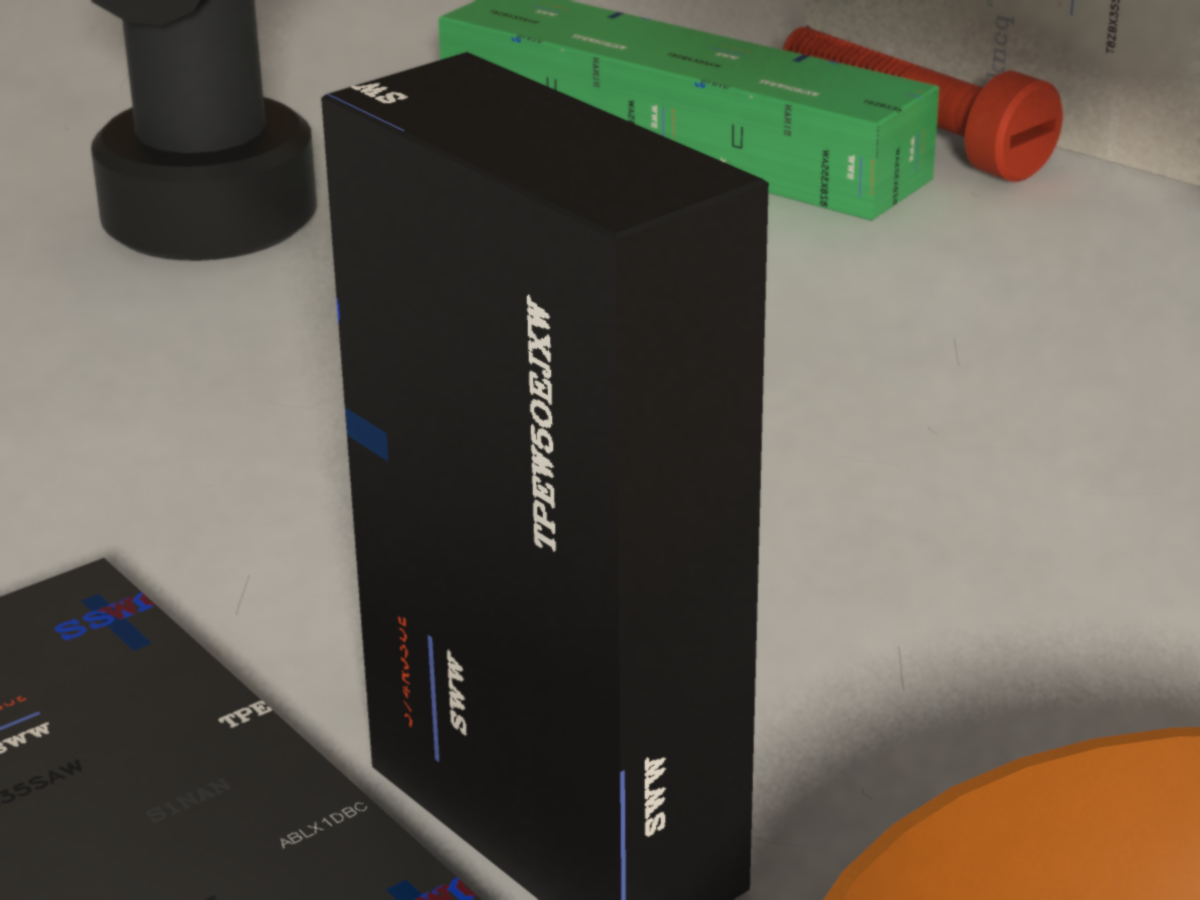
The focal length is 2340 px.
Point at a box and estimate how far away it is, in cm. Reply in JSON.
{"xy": [721, 97], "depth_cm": 84.3}
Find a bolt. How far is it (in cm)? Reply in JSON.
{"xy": [987, 116], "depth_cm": 83.7}
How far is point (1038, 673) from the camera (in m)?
0.590
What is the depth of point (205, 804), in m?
0.523
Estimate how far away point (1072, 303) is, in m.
0.769
